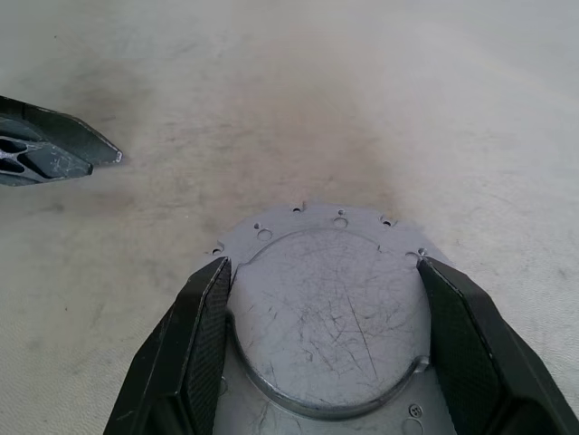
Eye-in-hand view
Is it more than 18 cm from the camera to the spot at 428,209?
no
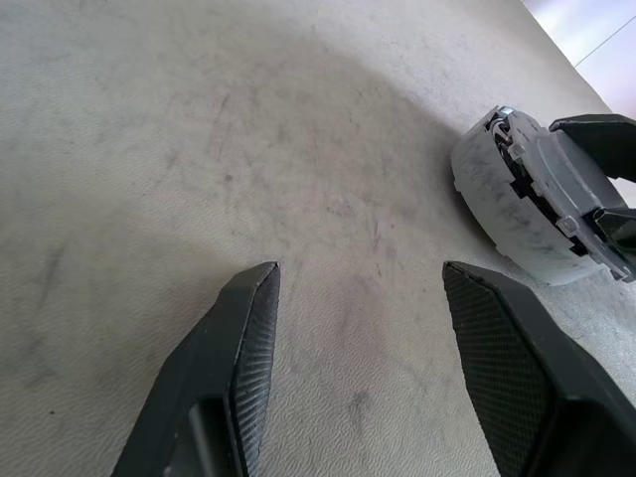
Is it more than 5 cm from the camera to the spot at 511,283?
yes
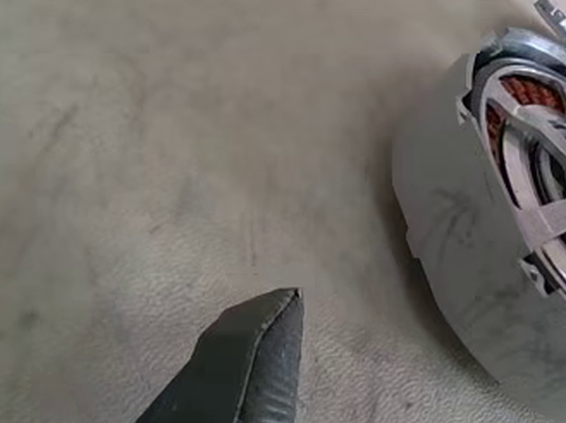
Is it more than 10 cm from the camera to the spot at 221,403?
no
